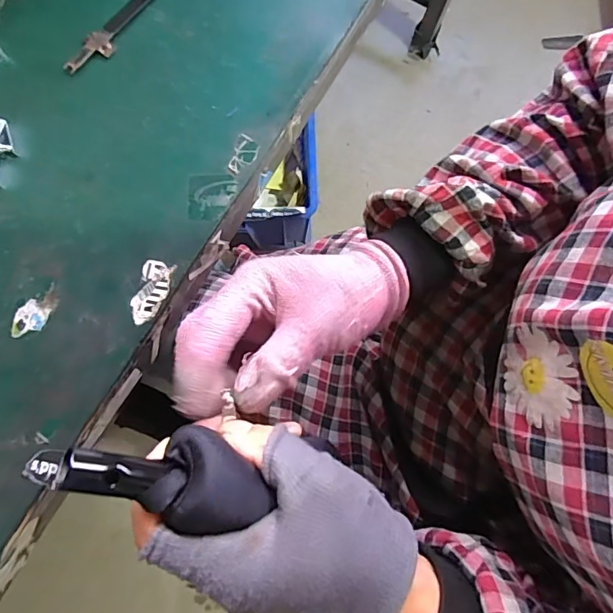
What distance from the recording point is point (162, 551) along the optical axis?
0.207 metres

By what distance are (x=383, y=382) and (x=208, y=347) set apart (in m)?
0.207

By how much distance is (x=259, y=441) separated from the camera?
235 millimetres

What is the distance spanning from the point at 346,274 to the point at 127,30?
261 millimetres

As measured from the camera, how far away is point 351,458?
1.343 ft

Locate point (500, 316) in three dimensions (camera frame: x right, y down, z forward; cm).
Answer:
(14.1, 0.6, 34.8)

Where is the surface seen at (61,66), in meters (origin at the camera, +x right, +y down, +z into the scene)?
(-0.186, -0.182, 0.332)

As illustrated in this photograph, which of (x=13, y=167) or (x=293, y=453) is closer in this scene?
(x=293, y=453)

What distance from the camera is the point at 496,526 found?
36.4cm

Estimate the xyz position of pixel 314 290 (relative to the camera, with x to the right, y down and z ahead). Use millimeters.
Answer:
(4, -10, 262)

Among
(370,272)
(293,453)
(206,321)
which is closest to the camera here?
(293,453)

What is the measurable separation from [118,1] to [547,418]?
409mm

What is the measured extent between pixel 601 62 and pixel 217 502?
1.093ft

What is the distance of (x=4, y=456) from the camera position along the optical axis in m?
0.302

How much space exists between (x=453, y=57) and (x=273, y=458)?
1.220 metres

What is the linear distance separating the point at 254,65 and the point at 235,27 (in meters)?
0.037

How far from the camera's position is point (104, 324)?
0.312m

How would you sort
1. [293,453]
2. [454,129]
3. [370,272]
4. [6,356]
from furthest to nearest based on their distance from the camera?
[454,129], [6,356], [370,272], [293,453]

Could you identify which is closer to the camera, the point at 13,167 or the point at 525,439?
the point at 525,439

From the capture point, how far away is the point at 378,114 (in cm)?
107.1

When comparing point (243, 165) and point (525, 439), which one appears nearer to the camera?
point (525, 439)

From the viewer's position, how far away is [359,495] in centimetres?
22.9

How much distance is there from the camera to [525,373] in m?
0.257
